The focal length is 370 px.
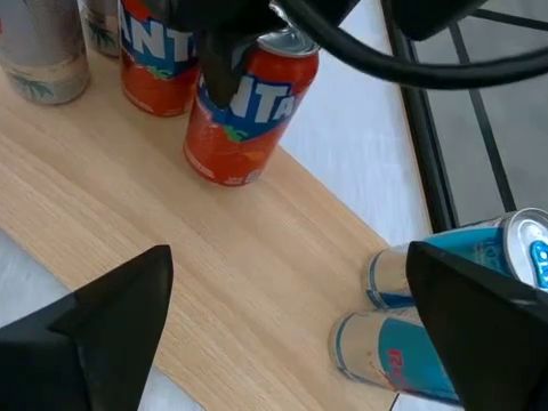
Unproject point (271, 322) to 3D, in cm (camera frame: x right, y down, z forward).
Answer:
(-0.3, 9.0, 28.6)

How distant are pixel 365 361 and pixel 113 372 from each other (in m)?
0.210

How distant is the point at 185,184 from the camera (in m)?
0.294

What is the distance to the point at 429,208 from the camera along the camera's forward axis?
16.59 inches

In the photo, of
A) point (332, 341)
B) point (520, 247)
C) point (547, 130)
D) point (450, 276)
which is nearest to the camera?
point (450, 276)

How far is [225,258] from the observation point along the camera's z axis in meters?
0.288

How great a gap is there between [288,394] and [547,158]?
214.1 cm

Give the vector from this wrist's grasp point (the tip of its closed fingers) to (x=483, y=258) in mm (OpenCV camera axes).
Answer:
(112, 11, 102)

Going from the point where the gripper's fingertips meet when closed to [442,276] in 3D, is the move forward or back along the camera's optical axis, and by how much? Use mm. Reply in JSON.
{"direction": "back", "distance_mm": 19}

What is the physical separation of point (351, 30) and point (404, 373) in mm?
405

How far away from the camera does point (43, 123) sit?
0.267 metres

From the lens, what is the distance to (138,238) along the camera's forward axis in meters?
0.270

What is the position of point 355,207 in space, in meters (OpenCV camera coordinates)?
(0.084, 0.002, 0.392)

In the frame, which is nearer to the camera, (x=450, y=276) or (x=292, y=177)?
(x=450, y=276)

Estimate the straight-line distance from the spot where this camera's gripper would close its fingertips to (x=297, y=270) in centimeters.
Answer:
19.9

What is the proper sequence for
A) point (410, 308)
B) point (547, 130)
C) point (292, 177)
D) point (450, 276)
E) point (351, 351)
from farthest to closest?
point (547, 130) > point (292, 177) > point (351, 351) > point (410, 308) > point (450, 276)

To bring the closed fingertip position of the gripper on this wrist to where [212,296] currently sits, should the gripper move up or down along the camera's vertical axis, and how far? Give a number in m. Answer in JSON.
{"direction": "down", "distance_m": 0.050}

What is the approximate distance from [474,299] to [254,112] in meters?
0.166

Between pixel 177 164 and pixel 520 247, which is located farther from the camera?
pixel 177 164

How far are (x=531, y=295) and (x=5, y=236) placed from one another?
1.079 ft

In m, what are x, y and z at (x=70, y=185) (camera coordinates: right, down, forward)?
(-0.150, -0.015, 0.263)

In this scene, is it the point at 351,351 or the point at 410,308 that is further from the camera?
the point at 351,351

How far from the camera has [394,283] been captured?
0.283 m

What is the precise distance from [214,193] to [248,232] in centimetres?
4.2

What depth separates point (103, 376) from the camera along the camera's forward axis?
0.067m

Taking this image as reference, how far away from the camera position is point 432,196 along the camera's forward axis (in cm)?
42.1

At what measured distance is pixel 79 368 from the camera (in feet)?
0.195
